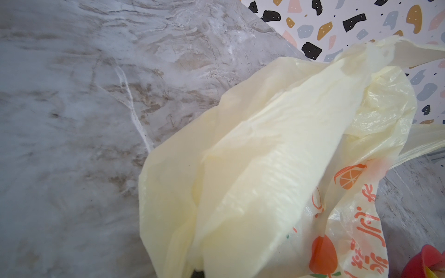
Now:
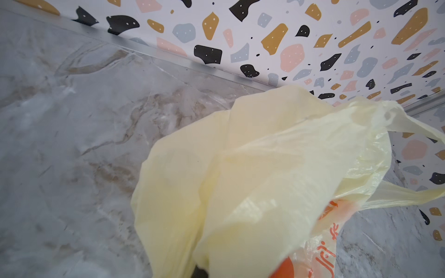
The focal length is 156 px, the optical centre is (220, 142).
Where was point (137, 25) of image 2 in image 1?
[278, 19]
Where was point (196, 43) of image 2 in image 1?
[307, 40]
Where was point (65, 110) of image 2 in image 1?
[253, 42]
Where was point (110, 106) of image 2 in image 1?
[269, 51]
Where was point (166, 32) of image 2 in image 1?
[293, 28]
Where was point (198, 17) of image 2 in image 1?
[319, 22]
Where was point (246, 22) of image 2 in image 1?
[348, 33]
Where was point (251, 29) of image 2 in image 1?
[349, 39]
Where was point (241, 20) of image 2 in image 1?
[345, 31]
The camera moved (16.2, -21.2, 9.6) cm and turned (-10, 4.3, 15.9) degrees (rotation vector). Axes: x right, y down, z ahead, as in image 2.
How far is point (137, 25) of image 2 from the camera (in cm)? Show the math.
Match in image 1: (278, 19)
Lens distortion: small, but non-square pixels can throw off triangulation
Depth ≈ 25.7 cm
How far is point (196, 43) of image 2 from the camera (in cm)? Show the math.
Match in image 1: (307, 40)
Lens distortion: small, but non-square pixels can throw off triangulation
Depth ≈ 29.0 cm
